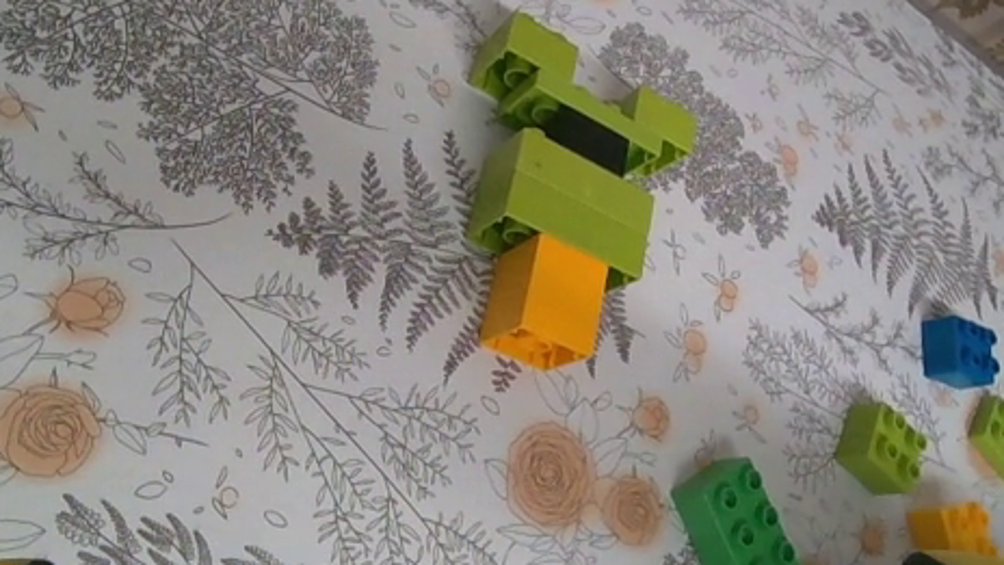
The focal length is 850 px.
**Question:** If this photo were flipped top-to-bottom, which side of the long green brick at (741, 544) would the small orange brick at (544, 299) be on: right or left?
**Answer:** Left

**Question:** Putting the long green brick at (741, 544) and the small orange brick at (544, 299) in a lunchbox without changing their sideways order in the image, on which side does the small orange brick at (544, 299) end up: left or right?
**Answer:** Left

